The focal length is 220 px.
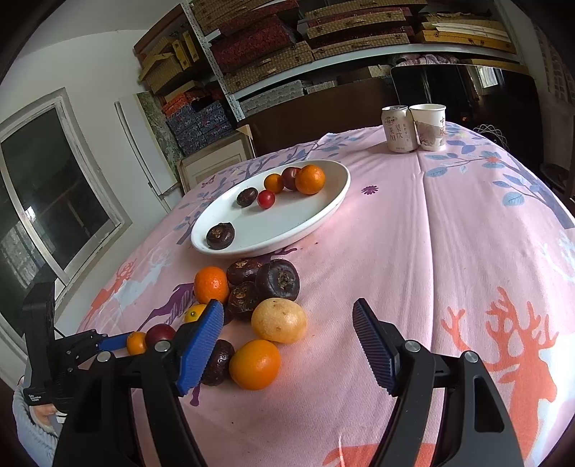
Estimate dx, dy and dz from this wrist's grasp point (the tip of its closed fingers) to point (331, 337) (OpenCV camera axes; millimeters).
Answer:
(31, 34, 28)

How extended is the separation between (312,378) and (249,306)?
8.6 cm

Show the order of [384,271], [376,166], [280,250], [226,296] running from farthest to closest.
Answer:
[376,166]
[280,250]
[226,296]
[384,271]

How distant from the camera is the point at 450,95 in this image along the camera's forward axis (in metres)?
0.65

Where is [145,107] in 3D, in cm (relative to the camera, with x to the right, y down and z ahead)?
(-105.0, -100.3, 113.3)

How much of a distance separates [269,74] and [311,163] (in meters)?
0.96

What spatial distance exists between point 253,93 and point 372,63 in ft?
2.34

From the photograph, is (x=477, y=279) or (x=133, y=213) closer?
(x=477, y=279)

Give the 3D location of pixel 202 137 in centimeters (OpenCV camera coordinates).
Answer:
(-62.2, -77.0, 137.2)

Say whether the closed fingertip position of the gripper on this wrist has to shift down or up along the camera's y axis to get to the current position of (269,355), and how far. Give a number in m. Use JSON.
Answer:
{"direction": "down", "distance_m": 0.038}

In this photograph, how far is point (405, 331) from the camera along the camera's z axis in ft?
0.43

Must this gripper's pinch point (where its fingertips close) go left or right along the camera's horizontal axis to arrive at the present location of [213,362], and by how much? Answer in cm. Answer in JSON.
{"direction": "left", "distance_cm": 5.7}

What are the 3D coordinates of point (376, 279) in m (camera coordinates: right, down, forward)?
(0.077, 0.030, 0.182)

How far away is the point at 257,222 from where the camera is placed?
32.7 cm

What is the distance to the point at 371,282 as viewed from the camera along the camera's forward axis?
7.18 inches

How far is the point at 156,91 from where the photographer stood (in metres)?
1.12

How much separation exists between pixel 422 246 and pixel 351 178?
0.20 m

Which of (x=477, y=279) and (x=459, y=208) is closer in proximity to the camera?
(x=477, y=279)

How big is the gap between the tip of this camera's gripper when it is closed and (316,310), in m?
0.06

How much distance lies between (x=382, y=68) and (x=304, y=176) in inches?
43.47

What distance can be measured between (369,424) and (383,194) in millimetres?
264

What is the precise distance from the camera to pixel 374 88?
845 mm

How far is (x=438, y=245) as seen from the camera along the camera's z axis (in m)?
0.17

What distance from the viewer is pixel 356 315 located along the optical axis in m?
0.11

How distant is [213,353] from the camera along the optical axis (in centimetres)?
14.5

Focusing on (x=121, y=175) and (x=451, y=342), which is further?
(x=121, y=175)

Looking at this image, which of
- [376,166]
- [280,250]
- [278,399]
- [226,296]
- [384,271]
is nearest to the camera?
[278,399]
